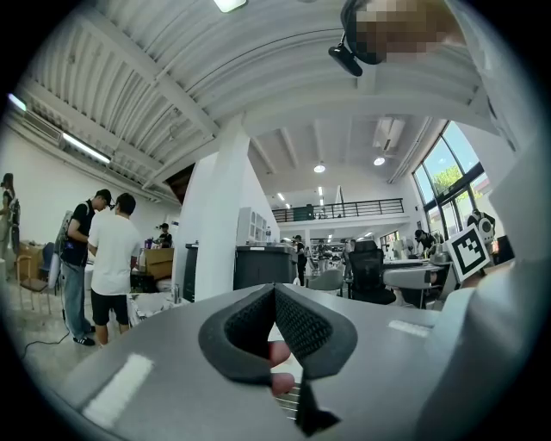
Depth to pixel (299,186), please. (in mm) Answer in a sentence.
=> Pixel (299,186) has a depth from the camera of 7566 mm.
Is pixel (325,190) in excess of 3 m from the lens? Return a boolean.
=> True
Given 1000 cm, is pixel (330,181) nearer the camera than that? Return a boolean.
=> True
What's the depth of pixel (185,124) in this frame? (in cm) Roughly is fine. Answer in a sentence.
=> Pixel (185,124) lies at roughly 139 cm from the camera.
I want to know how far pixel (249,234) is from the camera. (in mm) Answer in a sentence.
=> In camera coordinates, pixel (249,234) has a depth of 2463 mm.
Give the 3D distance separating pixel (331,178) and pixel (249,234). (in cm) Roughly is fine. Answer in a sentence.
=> The estimated distance from pixel (249,234) to pixel (331,178) is 661 cm.
